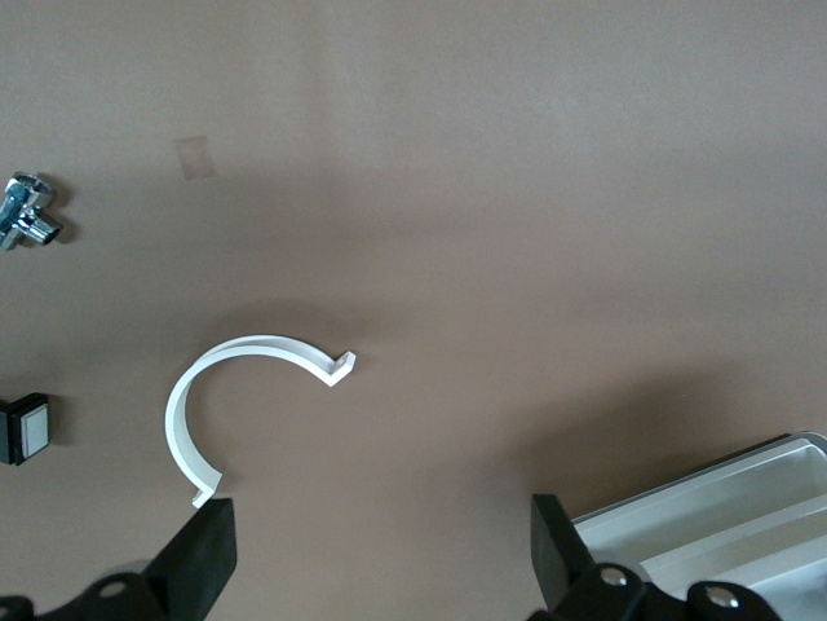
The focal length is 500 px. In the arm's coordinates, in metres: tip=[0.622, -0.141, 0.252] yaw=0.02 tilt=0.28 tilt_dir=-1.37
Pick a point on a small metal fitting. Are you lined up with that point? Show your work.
Small metal fitting: at (26, 212)
Spot straight below the gripper: (387, 281)
Error right in the image ≈ -0.256 m
Error up in the image ≈ 0.064 m
Image right, in the arm's axes = (cos(yaw), sin(yaw)) = (cos(0.02), sin(0.02)) = (1.000, 0.020)
Image up, in the arm's axes = (-sin(yaw), cos(yaw)) = (-0.020, 1.000)
Move = error right · image right + error up · image up = -0.256 · (1.000, 0.020) + 0.064 · (-0.020, 1.000) = (-0.257, 0.059) m
New position = tip + move = (0.622, -0.141) + (-0.257, 0.059) = (0.365, -0.082) m
Distance to move = √((-0.257)² + 0.059²) = 0.264 m
Lined up (within 0.02 m)? 0.264 ≥ 0.02, so no
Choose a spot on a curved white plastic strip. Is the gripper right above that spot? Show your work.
Curved white plastic strip: at (194, 370)
Spot straight below the gripper: (387, 281)
Error right in the image ≈ -0.157 m
Error up in the image ≈ -0.063 m
Image right, in the arm's axes = (cos(yaw), sin(yaw)) = (cos(0.02), sin(0.02)) = (1.000, 0.020)
Image up, in the arm's axes = (-sin(yaw), cos(yaw)) = (-0.020, 1.000)
Move = error right · image right + error up · image up = -0.157 · (1.000, 0.020) + (-0.063) · (-0.020, 1.000) = (-0.156, -0.066) m
New position = tip + move = (0.622, -0.141) + (-0.156, -0.066) = (0.466, -0.207) m
Distance to move = √((-0.156)² + (-0.066)²) = 0.169 m
Lined up (within 0.02 m)? 0.169 ≥ 0.02, so no
